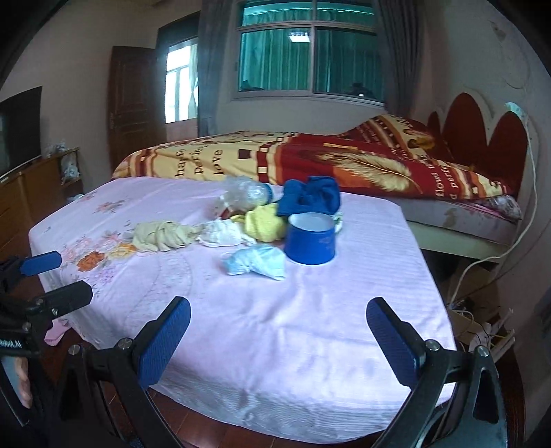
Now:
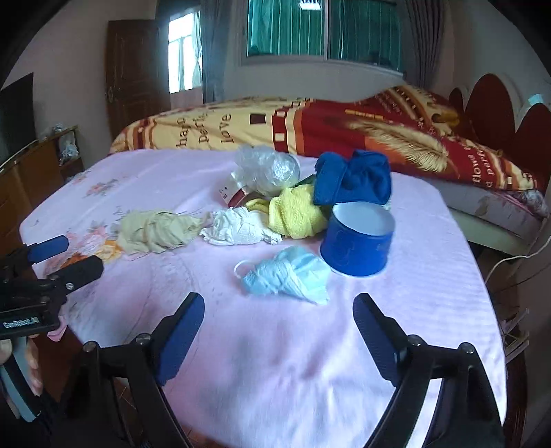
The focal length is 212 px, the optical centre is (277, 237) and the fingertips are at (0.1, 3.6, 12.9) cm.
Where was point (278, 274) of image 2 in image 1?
[248, 257]
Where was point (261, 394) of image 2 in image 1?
[232, 332]
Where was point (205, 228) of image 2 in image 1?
[200, 234]
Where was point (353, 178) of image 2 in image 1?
[308, 197]
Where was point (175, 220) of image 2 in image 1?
[179, 227]
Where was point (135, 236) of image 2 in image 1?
[148, 238]
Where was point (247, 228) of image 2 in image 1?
[230, 232]
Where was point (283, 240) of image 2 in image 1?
[257, 243]
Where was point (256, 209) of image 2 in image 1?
[238, 221]
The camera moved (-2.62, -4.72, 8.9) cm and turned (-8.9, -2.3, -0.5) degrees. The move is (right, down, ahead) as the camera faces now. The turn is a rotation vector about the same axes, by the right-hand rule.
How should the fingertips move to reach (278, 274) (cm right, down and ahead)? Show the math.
In image 1: (248, 257)
Lens distortion: small
With the camera's turn undone = (248, 257) rotated by (8.9, 2.3, 0.5) degrees = (257, 224)
Disparity in y = 224 - 274 = -50 px
Pixels from centre = 224 - 237 = -13 px
Depth = (focal length * move down - pixels from centre * move ahead) / disparity = (212 * (-4.72) - (-13) * 8.9) / (-50) = (-1000.64 - (-115.7)) / (-50) = -884.94 / (-50) = 17.7 cm
Right of the camera = (x - centre x) * depth / focal length = (278 - 277) * 17.7 / 212 = 0.1 cm
Down from the camera = (y - centre y) * depth / focal length = (274 - 237) * 17.7 / 212 = 3.1 cm
From the fingertips = (right, down, depth) - fingertips = (0.1, 3.1, 17.7) - (0.1, 3.6, 12.9) = (0.0, -0.5, 4.8) cm
Is that point where the fingertips would close? no
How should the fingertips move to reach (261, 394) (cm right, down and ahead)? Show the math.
In image 1: (232, 332)
Lens distortion: too large to triangulate
Depth ≈ 11.9 cm
Right of the camera ≈ -1.1 cm
Down from the camera ≈ 11.0 cm
From the fingertips = (right, down, depth) - fingertips = (-1.1, 11.0, 11.9) - (0.1, 3.6, 12.9) = (-1.2, 7.4, -1.0) cm
Is that point where the fingertips would close? no
